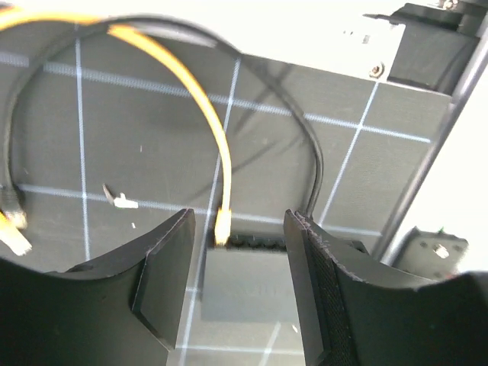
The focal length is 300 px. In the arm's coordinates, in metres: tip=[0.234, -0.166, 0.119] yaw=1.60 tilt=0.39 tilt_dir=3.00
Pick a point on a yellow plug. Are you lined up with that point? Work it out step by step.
Yellow plug: pixel (222, 227)
Where the gripper would land: (232, 143)
Error right in the image ≈ -0.011 m
Error up in the image ≈ -0.073 m
Image right, in the arm's axes = (cos(yaw), sin(yaw)) = (cos(1.60), sin(1.60)) = (-0.029, 1.000)
Image up, in the arm's axes = (-sin(yaw), cos(yaw)) = (-1.000, -0.029)
Move = error right * image right + error up * image up = -0.011 * (-0.029, 1.000) + (-0.073) * (-1.000, -0.029) = (0.073, -0.009) m
Goal = tip + move = (0.234, -0.166) + (0.073, -0.009) = (0.307, -0.175) m
Length of the move = sqrt(0.073^2 + (-0.009)^2) = 0.074 m
Lined up (within 0.02 m)? 0.074 >= 0.02, so no
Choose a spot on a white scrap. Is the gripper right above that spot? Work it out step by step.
White scrap: pixel (123, 201)
Where the gripper would land: (232, 143)
Error right in the image ≈ -0.098 m
Error up in the image ≈ -0.053 m
Image right, in the arm's axes = (cos(yaw), sin(yaw)) = (cos(1.60), sin(1.60)) = (-0.029, 1.000)
Image up, in the arm's axes = (-sin(yaw), cos(yaw)) = (-1.000, -0.029)
Move = error right * image right + error up * image up = -0.098 * (-0.029, 1.000) + (-0.053) * (-1.000, -0.029) = (0.056, -0.096) m
Goal = tip + move = (0.234, -0.166) + (0.056, -0.096) = (0.290, -0.262) m
Length of the move = sqrt(0.056^2 + (-0.096)^2) = 0.111 m
Lined up (within 0.02 m)? 0.111 >= 0.02, so no
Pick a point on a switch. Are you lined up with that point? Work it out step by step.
Switch: pixel (248, 286)
Where the gripper would land: (232, 143)
Error right in the image ≈ 0.012 m
Error up in the image ≈ -0.140 m
Image right, in the arm's axes = (cos(yaw), sin(yaw)) = (cos(1.60), sin(1.60)) = (-0.029, 1.000)
Image up, in the arm's axes = (-sin(yaw), cos(yaw)) = (-1.000, -0.029)
Move = error right * image right + error up * image up = 0.012 * (-0.029, 1.000) + (-0.140) * (-1.000, -0.029) = (0.140, 0.016) m
Goal = tip + move = (0.234, -0.166) + (0.140, 0.016) = (0.374, -0.150) m
Length of the move = sqrt(0.140^2 + 0.016^2) = 0.141 m
Lined up (within 0.02 m)? 0.141 >= 0.02, so no
